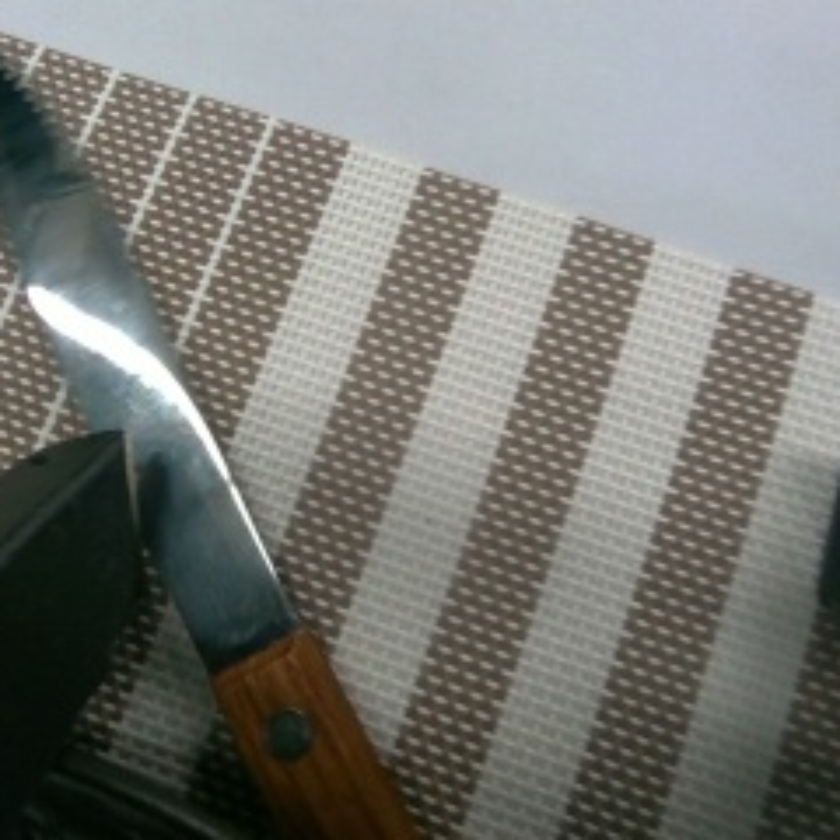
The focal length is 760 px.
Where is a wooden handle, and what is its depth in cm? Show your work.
Position in the image: (323, 778)
Edge pixels: (257, 783), (361, 731)
Size in pixels = √((361 - 257)² + (783 - 731)²) = 116 px
Real size ≈ 1.3 cm
Depth = focal length × real size / size in pixels = 760 × 1.3 / 116 = 8.5 cm
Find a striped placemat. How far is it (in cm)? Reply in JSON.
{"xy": [537, 411], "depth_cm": 10.2}
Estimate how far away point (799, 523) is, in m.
0.098
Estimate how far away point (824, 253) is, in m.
0.104
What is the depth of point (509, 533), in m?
0.099
